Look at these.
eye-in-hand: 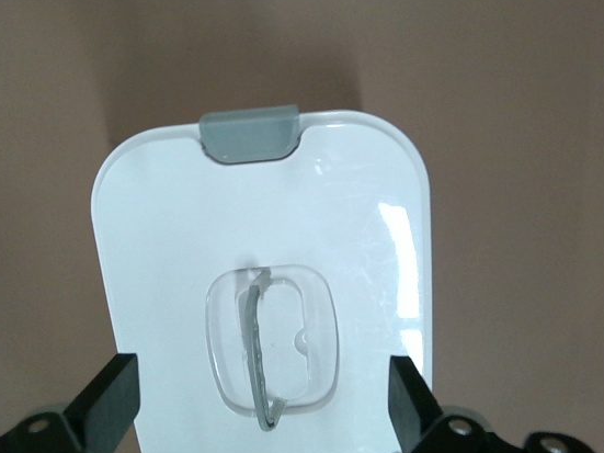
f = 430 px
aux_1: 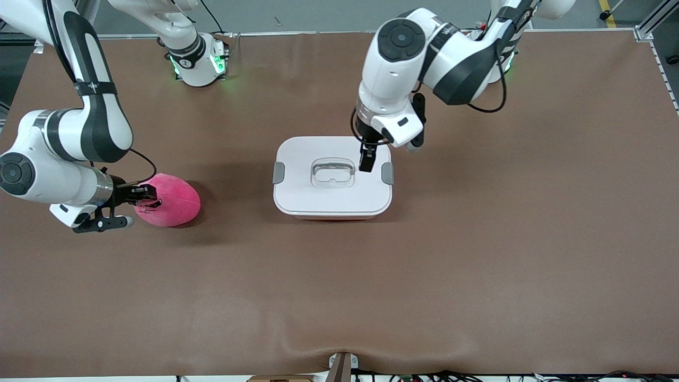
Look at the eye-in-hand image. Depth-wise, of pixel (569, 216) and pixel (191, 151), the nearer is pixel (191, 151).
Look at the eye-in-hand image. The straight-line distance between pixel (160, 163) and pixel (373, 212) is 6 inches.
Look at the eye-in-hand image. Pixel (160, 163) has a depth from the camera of 11 inches.
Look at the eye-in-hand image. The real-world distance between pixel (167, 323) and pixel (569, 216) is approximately 17 inches.
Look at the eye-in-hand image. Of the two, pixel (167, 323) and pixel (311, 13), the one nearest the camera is pixel (167, 323).
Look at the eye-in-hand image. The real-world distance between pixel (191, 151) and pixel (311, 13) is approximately 8 inches.
